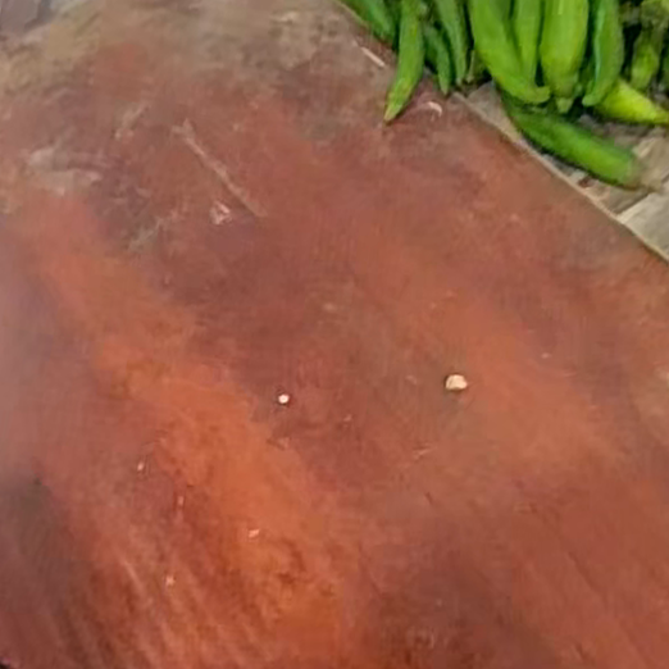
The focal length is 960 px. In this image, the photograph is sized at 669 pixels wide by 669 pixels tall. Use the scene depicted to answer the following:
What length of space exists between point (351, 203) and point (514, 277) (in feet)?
0.315

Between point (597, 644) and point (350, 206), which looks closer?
point (597, 644)

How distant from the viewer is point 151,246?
49.7cm

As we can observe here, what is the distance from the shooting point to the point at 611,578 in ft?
1.197

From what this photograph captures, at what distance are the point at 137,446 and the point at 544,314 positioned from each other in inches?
7.52

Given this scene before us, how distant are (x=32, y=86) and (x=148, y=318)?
20.6cm

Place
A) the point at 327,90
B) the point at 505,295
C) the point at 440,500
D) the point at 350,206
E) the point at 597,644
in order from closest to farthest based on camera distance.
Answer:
the point at 597,644 → the point at 440,500 → the point at 505,295 → the point at 350,206 → the point at 327,90

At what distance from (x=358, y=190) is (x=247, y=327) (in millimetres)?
98

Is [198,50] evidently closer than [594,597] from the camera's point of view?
No

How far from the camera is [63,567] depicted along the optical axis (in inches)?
15.65

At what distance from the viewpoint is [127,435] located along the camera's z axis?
428 mm

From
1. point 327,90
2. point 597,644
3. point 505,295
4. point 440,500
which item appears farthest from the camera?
point 327,90

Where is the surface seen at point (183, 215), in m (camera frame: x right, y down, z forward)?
(-0.078, -0.062, 0.502)

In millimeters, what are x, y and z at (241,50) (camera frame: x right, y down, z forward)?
(-56, -172, 580)

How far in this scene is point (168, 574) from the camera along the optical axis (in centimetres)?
38.8

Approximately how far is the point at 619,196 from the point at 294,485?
0.226 metres

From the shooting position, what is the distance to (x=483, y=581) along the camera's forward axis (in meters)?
0.371

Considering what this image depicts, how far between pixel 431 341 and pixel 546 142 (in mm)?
145

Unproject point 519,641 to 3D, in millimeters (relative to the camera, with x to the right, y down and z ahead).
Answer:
(68, 112, 355)

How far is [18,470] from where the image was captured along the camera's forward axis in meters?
0.425

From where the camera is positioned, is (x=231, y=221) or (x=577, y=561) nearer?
(x=577, y=561)

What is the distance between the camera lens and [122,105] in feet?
1.831

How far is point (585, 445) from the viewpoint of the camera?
0.400 m
